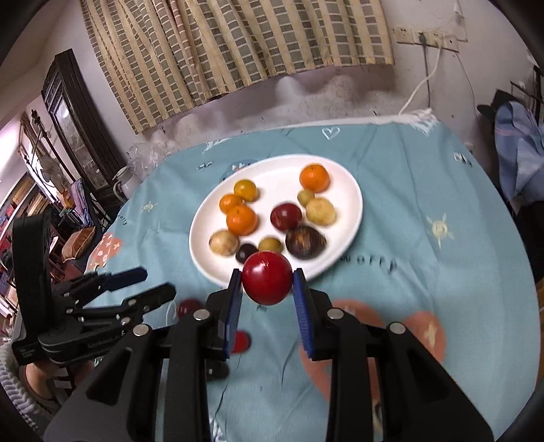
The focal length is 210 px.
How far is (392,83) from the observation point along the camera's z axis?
663 millimetres

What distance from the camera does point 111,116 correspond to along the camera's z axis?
1063 mm

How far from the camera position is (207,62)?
662 mm

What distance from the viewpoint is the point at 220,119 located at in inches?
40.20

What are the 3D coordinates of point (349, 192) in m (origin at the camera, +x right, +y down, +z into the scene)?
(0.112, -0.042, 0.276)

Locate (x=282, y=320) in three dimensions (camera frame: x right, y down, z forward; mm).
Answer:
(14, 106, 208)

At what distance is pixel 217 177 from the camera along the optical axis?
44.4 centimetres

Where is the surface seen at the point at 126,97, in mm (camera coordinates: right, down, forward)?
(-867, -760, 876)

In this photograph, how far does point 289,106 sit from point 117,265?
3.127ft

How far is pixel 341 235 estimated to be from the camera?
0.797 feet

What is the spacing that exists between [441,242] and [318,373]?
0.665ft

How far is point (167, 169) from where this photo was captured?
60.3cm

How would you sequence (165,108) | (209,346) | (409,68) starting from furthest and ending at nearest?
(165,108) > (409,68) > (209,346)

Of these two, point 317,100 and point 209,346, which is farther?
point 317,100

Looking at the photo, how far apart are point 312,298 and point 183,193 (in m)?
0.436

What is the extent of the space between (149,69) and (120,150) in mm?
802

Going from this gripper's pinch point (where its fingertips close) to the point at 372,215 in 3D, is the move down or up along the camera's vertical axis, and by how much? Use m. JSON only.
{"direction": "up", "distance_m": 0.046}

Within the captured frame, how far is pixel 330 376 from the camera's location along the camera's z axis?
0.149 metres

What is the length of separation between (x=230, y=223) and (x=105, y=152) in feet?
4.887

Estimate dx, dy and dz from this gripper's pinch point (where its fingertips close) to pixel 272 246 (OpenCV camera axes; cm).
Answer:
(0.3, -0.7, 12.3)

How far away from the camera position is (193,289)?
27.4 centimetres

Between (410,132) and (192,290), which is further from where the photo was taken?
(410,132)

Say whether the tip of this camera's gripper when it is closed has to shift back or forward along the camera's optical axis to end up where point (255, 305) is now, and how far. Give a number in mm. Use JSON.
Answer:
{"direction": "forward", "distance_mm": 99}

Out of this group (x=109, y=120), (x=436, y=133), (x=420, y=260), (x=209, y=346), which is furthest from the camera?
(x=109, y=120)

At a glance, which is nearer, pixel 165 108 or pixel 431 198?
pixel 431 198

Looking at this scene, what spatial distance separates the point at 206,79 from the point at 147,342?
95.6 cm

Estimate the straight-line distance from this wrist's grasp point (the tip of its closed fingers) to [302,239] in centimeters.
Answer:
11.6
